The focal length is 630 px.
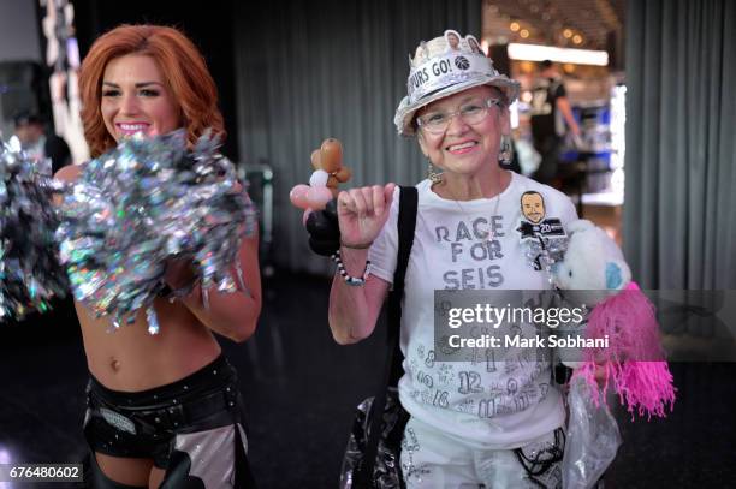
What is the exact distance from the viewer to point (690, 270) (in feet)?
12.8

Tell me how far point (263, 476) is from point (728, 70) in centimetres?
331

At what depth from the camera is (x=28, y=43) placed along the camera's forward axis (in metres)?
6.41

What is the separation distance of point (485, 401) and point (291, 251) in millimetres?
5908

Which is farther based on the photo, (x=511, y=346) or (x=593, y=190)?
(x=593, y=190)

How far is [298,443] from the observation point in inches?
114

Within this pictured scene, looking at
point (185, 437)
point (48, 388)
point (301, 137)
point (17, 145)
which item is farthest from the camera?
point (301, 137)

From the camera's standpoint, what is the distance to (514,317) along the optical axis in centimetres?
115

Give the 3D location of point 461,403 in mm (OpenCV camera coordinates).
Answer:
(170, 289, 1153)

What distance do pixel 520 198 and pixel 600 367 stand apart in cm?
34

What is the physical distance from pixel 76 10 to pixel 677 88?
17.3ft

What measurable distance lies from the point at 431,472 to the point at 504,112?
0.69 metres

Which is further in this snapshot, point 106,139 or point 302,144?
point 302,144

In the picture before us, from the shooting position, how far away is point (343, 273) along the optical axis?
3.65ft

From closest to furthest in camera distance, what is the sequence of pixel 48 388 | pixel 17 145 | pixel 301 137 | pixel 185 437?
1. pixel 17 145
2. pixel 185 437
3. pixel 48 388
4. pixel 301 137

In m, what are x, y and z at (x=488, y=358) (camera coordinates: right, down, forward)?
(0.22, 0.21, 1.15)

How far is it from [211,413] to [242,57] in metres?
6.38

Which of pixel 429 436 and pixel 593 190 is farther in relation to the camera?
pixel 593 190

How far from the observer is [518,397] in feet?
3.79

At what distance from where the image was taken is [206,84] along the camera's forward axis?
1.29 meters

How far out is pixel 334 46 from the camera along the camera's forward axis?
237 inches

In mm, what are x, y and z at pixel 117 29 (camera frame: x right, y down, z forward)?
(-488, -419, 1233)

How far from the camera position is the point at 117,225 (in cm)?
91
